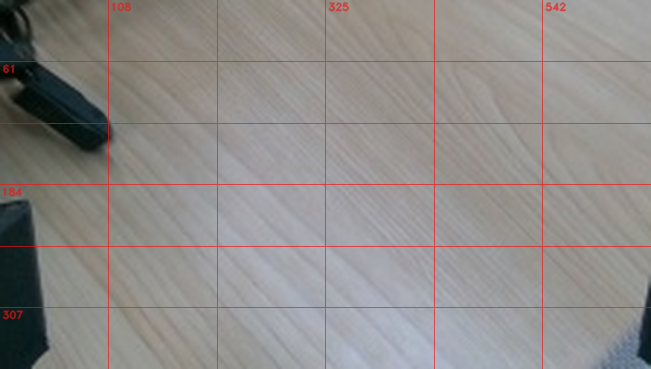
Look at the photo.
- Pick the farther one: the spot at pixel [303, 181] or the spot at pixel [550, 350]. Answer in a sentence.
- The spot at pixel [303, 181] is more distant.
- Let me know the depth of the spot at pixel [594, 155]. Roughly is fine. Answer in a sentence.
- It's about 26 centimeters away.
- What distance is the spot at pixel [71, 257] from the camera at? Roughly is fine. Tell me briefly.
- 24 centimeters.
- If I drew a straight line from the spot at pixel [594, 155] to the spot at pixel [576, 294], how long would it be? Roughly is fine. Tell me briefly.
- 6 centimeters or so.
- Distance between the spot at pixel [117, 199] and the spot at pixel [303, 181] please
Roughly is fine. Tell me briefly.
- About 8 centimeters, straight-line.
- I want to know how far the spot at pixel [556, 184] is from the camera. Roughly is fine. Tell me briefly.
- 25 centimeters.
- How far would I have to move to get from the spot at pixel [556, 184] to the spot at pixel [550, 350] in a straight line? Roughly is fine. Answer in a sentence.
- It's about 7 centimeters.
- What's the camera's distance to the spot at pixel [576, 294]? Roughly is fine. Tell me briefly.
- Estimated at 23 centimeters.
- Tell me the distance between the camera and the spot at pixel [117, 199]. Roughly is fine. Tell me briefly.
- About 25 centimeters from the camera.
